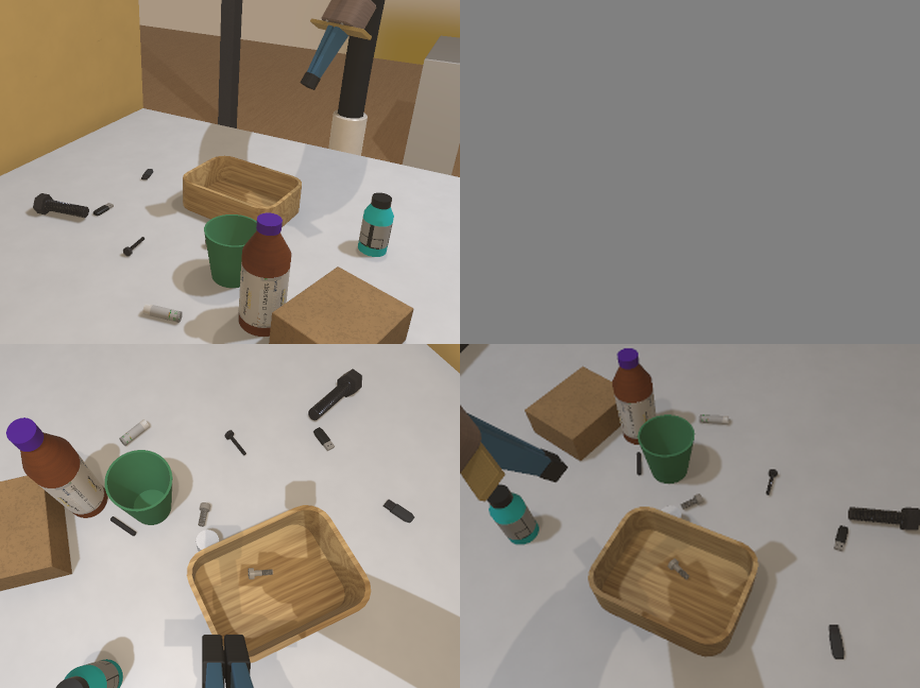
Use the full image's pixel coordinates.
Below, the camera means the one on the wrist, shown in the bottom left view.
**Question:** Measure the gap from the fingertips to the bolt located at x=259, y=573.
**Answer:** ~9.7 inches.

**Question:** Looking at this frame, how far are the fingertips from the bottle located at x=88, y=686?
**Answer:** ~8.1 inches.

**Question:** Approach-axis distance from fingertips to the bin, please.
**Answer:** ~8.8 inches.

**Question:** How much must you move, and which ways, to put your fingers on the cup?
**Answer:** Left: 3.9 inches / up: 2.1 inches / forward: 11.9 inches.

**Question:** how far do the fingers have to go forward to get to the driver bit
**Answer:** ~11.1 inches.

